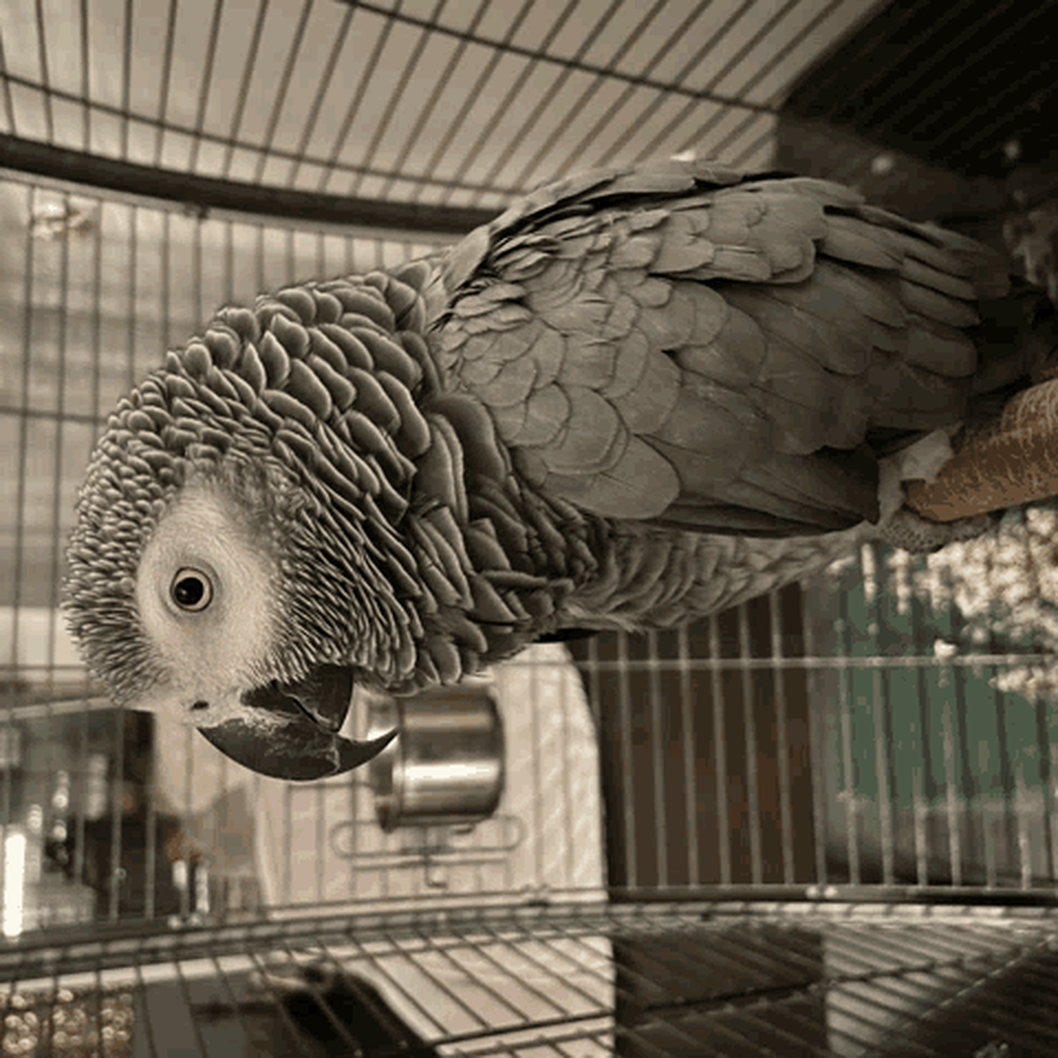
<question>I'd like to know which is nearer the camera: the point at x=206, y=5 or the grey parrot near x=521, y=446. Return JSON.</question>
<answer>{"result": "grey parrot near x=521, y=446"}</answer>
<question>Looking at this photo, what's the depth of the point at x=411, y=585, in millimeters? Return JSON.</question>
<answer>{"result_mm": 298}</answer>
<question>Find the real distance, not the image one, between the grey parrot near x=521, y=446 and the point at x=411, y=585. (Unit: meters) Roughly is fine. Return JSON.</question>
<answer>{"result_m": 0.04}</answer>
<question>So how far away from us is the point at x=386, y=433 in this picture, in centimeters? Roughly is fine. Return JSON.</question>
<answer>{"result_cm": 29}</answer>
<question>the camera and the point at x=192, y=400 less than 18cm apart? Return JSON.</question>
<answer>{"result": false}</answer>
